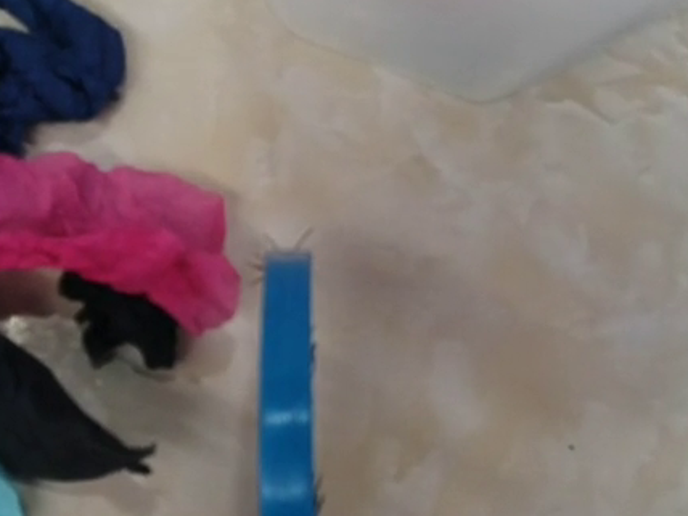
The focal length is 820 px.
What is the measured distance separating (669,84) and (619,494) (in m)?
0.144

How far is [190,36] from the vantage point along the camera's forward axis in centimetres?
22.8

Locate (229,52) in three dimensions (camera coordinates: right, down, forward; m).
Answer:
(-0.032, -0.059, 0.230)

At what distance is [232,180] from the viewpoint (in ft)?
0.718

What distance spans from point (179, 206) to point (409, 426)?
0.271ft

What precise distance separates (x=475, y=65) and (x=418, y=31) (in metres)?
0.021

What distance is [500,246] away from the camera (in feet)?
0.782

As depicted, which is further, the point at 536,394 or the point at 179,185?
the point at 536,394

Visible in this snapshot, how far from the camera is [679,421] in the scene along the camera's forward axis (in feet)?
0.789

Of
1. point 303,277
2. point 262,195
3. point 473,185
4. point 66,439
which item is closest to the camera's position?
point 303,277

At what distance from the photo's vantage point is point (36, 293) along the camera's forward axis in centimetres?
19.3

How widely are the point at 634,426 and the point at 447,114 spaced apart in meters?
0.108

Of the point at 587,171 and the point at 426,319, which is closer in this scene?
the point at 426,319

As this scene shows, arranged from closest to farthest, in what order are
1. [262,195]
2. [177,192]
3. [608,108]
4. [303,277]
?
[303,277], [177,192], [262,195], [608,108]

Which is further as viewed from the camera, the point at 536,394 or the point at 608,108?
the point at 608,108

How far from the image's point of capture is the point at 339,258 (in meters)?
0.222

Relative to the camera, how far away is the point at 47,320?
0.632 feet

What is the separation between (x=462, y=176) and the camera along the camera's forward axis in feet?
0.792

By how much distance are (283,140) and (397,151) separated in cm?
3.4

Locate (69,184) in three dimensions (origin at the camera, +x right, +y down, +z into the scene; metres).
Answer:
(-0.063, -0.018, 0.183)

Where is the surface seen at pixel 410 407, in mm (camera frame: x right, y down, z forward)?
(18, 39, 215)

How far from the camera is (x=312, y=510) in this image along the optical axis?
11.2 centimetres

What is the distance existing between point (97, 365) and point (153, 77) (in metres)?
0.082
